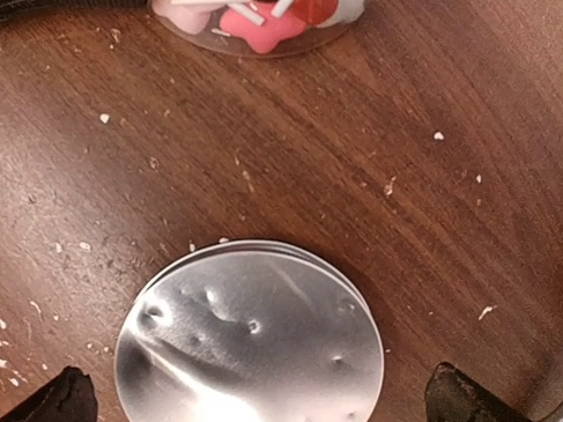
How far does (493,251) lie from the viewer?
12.9 centimetres

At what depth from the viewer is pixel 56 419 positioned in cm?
7.3

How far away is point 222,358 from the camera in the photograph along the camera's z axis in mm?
110

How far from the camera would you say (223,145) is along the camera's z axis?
0.117 metres

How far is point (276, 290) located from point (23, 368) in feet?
0.327

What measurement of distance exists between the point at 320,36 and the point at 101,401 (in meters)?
0.143

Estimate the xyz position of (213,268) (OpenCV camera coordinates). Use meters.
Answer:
(-0.019, 0.016, 0.108)

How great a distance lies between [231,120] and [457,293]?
97mm

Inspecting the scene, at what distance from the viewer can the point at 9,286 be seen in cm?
11.3

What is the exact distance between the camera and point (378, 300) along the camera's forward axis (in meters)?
0.125

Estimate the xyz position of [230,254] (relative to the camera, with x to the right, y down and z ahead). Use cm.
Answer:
(-1.4, 1.2, 10.8)

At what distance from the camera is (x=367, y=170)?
0.122m

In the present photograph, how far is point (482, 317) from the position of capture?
0.428ft

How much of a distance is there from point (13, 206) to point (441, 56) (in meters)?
0.156

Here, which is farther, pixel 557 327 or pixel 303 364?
pixel 557 327

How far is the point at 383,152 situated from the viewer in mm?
122

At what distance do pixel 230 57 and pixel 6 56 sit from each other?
0.082m

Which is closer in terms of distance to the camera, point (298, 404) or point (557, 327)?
point (298, 404)

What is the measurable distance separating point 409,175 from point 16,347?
0.151 meters

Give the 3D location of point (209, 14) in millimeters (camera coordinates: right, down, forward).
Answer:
(-18, -51, 91)
